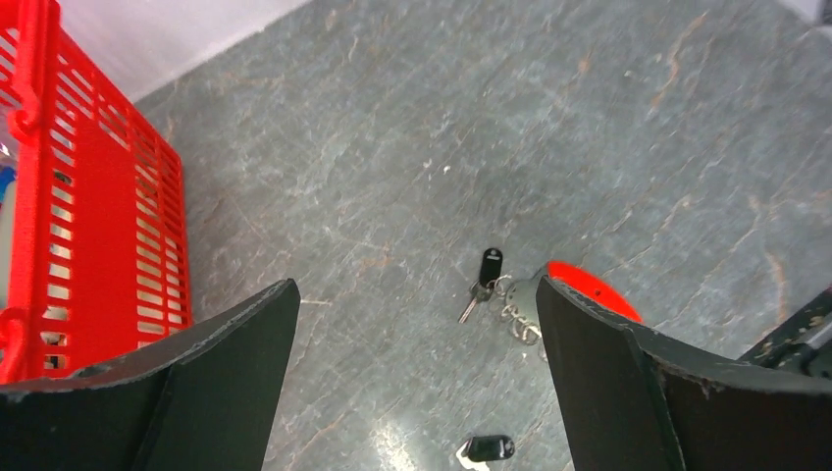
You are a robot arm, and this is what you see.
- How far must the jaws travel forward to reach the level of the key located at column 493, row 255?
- 20.7 cm
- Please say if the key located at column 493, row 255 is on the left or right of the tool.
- right
